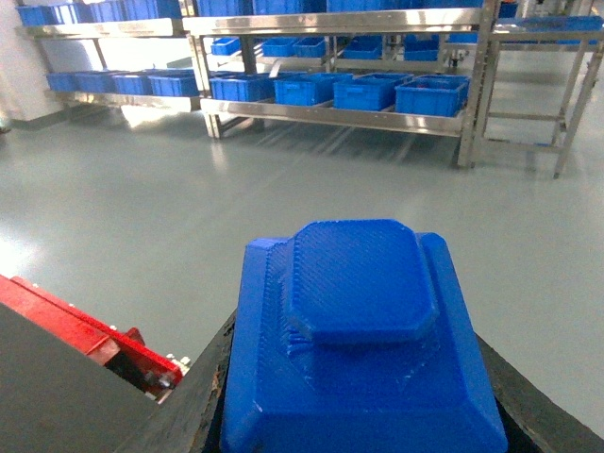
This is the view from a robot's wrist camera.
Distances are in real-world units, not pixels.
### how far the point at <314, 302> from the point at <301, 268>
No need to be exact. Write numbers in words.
Seven millimetres.

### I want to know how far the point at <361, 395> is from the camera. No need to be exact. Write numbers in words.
Sixty-one millimetres.

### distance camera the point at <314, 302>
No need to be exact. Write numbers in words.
Sixty-four millimetres.

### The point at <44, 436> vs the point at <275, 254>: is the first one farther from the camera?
Yep.

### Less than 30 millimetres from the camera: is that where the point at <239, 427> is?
Nope.

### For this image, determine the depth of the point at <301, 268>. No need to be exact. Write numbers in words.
Sixty-nine millimetres.

